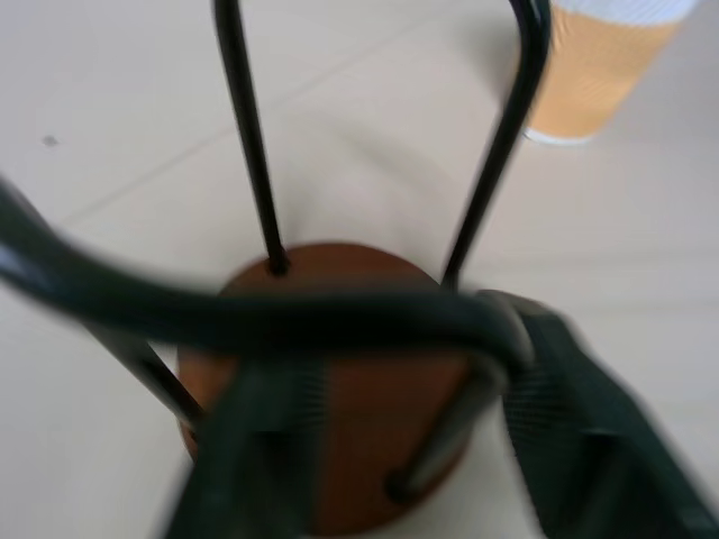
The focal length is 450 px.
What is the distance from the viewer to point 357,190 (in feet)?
0.730

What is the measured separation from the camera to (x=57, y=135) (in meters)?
0.248

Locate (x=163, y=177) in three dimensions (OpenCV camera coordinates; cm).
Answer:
(-10.2, -4.9, 22.9)

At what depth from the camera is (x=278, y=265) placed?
0.177 meters

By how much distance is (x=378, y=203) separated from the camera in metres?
0.217

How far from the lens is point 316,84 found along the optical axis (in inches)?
10.80

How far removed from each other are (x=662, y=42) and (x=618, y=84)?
23 mm

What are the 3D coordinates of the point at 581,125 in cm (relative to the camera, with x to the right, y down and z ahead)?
(11.7, -7.7, 23.1)

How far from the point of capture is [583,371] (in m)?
0.068

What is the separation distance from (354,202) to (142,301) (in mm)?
155

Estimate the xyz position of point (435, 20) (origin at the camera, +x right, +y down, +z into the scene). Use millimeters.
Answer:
(55, -184, 321)

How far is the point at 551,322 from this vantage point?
77 millimetres

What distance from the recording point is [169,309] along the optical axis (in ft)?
0.237

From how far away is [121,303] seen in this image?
6.4cm
